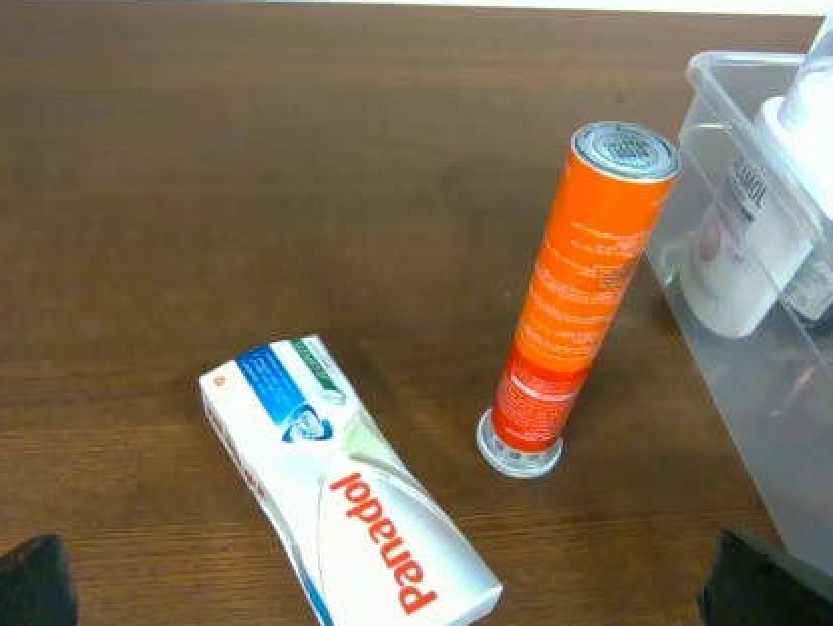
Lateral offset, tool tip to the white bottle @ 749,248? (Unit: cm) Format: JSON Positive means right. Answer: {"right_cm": 15.1}
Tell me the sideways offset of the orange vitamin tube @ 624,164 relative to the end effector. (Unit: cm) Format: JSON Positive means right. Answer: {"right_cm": 5.7}
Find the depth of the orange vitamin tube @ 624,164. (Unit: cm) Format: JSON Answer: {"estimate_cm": 16.0}
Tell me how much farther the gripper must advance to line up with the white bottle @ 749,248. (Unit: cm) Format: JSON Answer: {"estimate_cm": 19.5}
